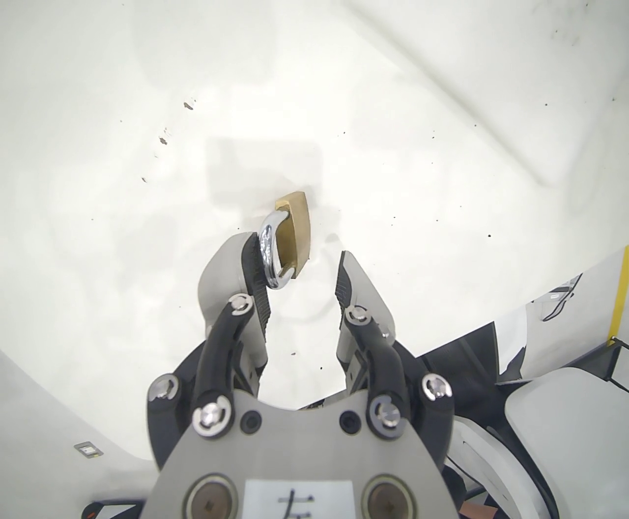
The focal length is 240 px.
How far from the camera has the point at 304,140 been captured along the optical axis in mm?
140

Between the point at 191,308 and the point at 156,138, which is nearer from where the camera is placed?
the point at 156,138

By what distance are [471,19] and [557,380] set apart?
45.9 centimetres

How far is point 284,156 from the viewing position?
0.142m

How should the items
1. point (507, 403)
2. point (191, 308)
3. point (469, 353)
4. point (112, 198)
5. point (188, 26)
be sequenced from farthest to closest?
point (469, 353) → point (507, 403) → point (191, 308) → point (112, 198) → point (188, 26)

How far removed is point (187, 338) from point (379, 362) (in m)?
0.170

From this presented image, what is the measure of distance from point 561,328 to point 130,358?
6.242 ft

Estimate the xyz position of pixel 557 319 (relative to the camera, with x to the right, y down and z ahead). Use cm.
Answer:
(135.3, 32.0, 115.9)

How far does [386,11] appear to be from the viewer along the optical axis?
0.382 ft

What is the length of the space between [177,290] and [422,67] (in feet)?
0.704

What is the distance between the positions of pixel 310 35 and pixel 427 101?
7.7 centimetres

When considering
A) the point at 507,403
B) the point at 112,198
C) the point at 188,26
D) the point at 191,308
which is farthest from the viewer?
the point at 507,403

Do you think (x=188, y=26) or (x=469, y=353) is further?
(x=469, y=353)

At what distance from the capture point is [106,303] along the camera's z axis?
0.546 feet

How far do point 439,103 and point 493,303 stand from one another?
185 mm

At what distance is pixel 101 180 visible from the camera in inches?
5.29

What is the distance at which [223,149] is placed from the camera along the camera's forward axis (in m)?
0.137

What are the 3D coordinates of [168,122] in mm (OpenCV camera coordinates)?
(-77, -77, 127)

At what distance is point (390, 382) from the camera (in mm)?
66

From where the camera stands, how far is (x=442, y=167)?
156 mm

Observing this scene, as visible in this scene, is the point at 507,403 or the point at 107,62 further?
the point at 507,403

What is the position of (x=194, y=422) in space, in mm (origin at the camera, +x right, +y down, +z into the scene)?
(-28, 41, 57)

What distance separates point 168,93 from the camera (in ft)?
0.399
